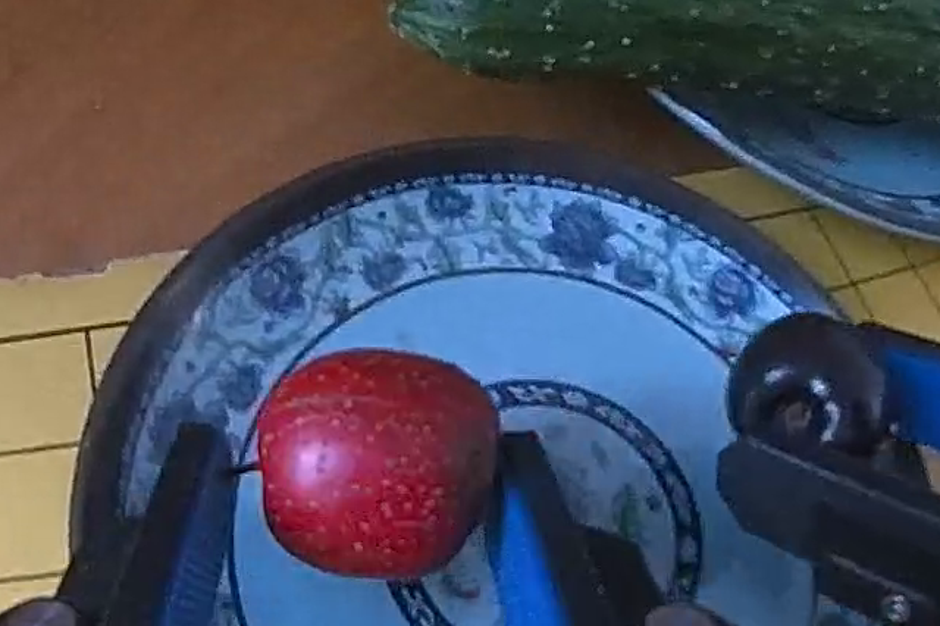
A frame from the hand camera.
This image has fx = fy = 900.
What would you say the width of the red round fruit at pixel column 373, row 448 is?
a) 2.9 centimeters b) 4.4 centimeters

a

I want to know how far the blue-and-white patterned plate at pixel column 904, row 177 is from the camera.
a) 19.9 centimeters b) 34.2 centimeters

a

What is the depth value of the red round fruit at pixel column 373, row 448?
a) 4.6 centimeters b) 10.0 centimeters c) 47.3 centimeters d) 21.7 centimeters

b

